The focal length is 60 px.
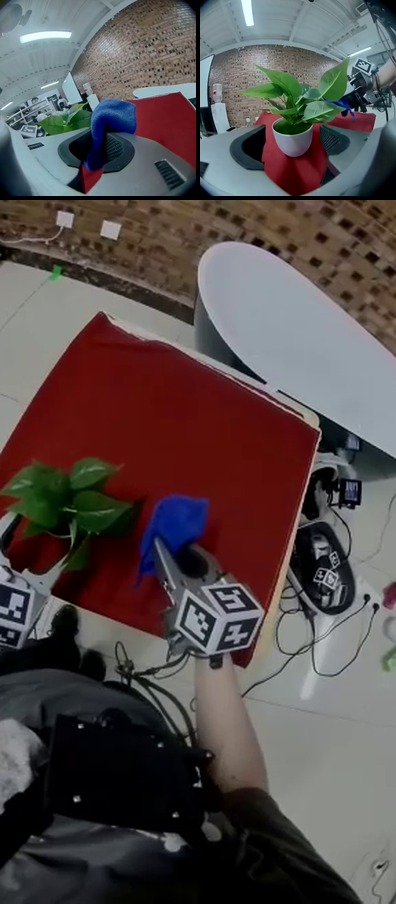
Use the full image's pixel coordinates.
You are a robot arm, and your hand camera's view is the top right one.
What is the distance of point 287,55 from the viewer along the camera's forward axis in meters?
1.65

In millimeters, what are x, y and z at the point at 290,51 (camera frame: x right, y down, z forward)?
(-247, -1652, 1699)

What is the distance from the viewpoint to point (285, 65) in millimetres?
1637

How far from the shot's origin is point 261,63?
1367mm

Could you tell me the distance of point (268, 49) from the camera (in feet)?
4.63

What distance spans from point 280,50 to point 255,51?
2.726 feet

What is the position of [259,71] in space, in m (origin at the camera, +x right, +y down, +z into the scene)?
(-1.085, -0.749, 1.351)

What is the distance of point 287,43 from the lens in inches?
64.96

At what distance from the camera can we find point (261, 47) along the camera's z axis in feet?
4.35

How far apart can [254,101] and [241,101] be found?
403 millimetres

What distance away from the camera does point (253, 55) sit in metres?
1.25

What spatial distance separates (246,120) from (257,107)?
1.747ft

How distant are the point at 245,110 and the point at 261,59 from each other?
1531mm

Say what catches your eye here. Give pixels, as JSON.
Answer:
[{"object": "small round white flower pot", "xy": [293, 140]}]

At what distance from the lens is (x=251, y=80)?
4.209 feet
